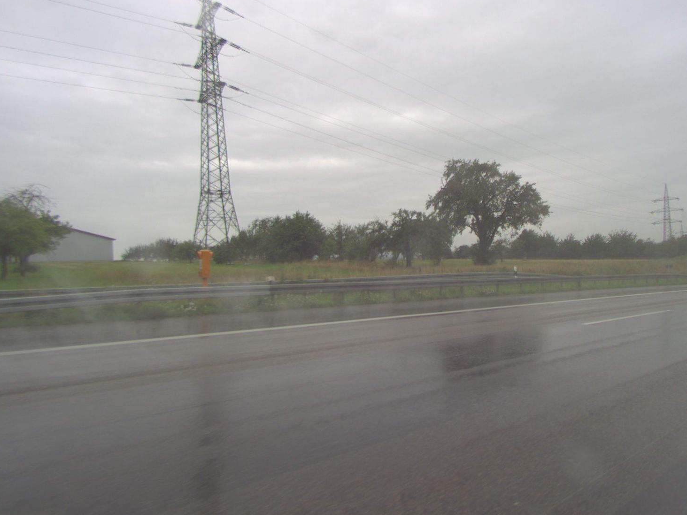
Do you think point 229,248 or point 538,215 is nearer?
point 538,215

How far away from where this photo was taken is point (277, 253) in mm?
63541

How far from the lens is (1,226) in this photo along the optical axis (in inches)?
1139

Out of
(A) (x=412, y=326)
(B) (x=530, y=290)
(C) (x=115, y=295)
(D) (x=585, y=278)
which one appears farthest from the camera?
(D) (x=585, y=278)

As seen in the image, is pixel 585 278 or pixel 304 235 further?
pixel 304 235

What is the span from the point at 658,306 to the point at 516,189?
46403mm

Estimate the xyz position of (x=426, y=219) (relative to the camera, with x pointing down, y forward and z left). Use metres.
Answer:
(-3.36, 42.60, -7.71)

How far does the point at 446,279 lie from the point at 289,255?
44.3 metres

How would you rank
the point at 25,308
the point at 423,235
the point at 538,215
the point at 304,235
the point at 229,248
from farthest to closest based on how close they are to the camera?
the point at 229,248 → the point at 304,235 → the point at 538,215 → the point at 423,235 → the point at 25,308

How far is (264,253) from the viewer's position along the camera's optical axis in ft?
226

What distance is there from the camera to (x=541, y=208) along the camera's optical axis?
54083 millimetres

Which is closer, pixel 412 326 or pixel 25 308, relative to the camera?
pixel 412 326

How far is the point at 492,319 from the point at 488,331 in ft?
6.11

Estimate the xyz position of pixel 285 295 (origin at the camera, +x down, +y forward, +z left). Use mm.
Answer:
(1205, 15542, 1890)

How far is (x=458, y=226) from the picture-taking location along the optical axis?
56.5m

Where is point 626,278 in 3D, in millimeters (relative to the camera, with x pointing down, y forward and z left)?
(1361, 30048, -19122)

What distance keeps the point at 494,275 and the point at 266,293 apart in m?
15.7

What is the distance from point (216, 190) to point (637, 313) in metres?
57.3

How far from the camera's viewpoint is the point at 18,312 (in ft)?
38.0

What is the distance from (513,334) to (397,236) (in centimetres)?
3601

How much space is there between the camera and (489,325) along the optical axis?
10.6 metres

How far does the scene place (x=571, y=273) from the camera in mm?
30972

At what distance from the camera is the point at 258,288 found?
14.8 m
